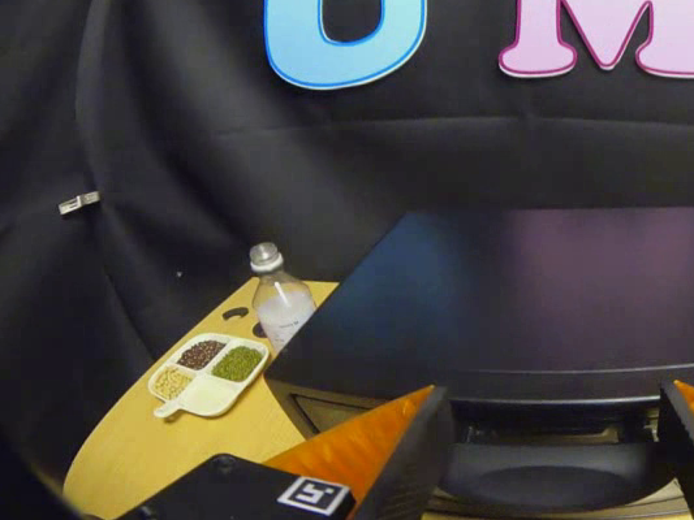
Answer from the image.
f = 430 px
Quick one: depth of the point at [606, 181]? Answer: 53.2 centimeters
Need to know if the point at [439, 351] is further from the camera than the point at [416, 63]. Answer: no
How far is the black toaster oven seen at [595, 294] away from the point at [606, 181]? Answer: 45.6 centimeters
Check: the black toaster oven seen at [595, 294] nearer than 8.2 centimeters to camera? Answer: no
How far is the point at [439, 351] from the point at [405, 172]? Answer: 50.1 centimeters
What's the camera's distance to the point at [405, 172]? Answer: 64.1 centimeters
The point at [649, 69] — depth? Answer: 43.4 centimeters
Which has the larger depth value, the point at [258, 242] or the point at [671, 122]? Answer: the point at [258, 242]
